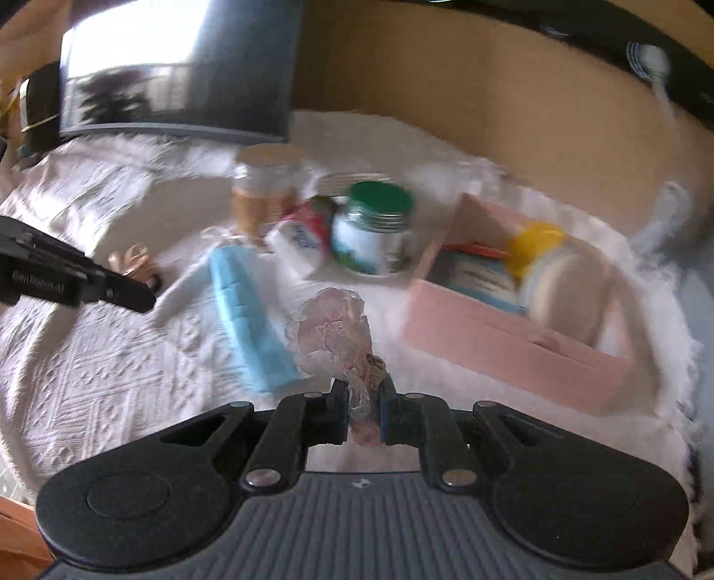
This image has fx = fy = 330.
From the look of it, the point at x=445, y=45 is 31.8 cm from the camera.
The straight-line distance between the point at x=146, y=139 and the point at x=407, y=163 is 44.1 cm.
From the viewpoint of this photo, the point at x=407, y=163 is 38.9 cm away.
From where the picture was taken, the point at x=452, y=50 is about 31.9 cm away.
